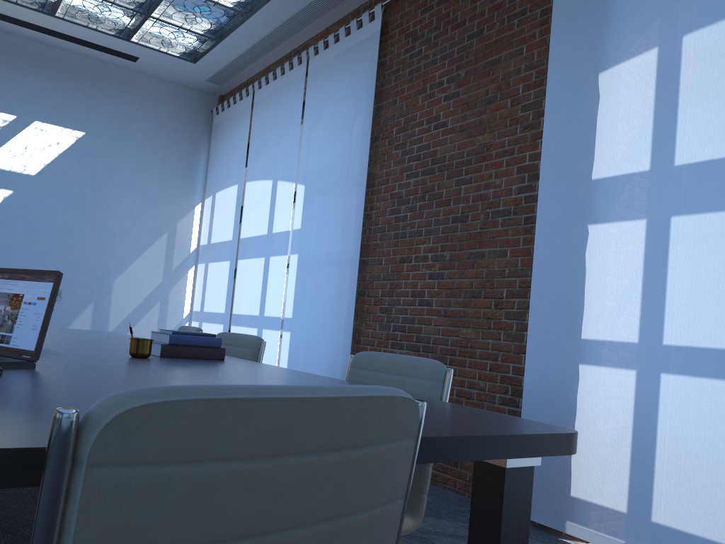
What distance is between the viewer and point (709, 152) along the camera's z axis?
292 cm

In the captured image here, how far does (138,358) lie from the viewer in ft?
8.11

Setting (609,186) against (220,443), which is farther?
(609,186)

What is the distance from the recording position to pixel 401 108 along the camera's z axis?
16.6 ft

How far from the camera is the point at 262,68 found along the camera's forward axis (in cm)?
745

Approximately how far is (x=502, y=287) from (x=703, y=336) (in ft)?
4.35

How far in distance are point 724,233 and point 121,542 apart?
2934mm

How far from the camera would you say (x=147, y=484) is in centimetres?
63

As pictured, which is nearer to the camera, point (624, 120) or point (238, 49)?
point (624, 120)

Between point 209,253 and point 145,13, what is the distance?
285cm

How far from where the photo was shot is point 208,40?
22.5ft

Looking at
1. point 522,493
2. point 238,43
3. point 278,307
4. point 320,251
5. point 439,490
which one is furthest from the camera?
point 238,43

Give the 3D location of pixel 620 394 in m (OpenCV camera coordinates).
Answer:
(1.30, 0.49, 3.15)

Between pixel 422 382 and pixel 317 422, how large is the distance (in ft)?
4.90

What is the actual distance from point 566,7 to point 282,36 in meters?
3.67

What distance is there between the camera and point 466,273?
4250 mm

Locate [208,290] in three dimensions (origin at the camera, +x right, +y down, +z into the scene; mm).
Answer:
(-1931, -79, 7868)

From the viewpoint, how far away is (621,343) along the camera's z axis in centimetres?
318

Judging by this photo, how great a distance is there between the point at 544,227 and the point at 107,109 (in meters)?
6.13

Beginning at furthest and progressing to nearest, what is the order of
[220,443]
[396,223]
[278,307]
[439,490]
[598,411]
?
[278,307] > [396,223] > [439,490] > [598,411] > [220,443]

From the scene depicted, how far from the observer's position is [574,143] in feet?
11.6

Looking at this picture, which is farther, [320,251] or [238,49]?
[238,49]

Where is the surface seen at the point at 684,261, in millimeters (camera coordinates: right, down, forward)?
(1520, -170, 2958)
